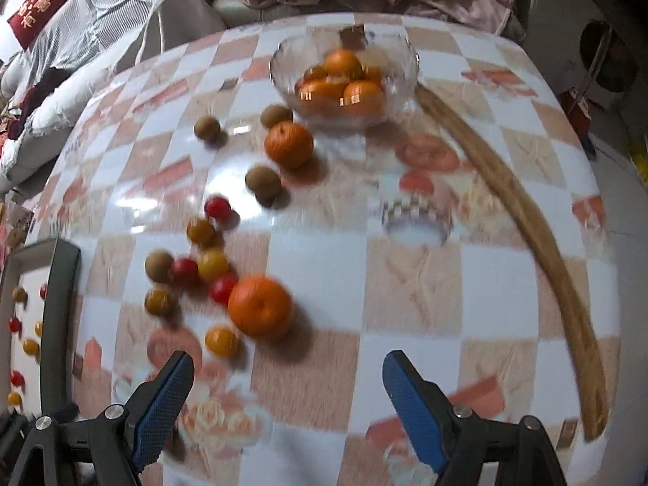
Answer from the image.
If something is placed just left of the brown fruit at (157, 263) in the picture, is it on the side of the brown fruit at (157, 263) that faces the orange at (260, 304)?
no
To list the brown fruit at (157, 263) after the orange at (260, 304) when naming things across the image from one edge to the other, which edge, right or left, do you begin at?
right
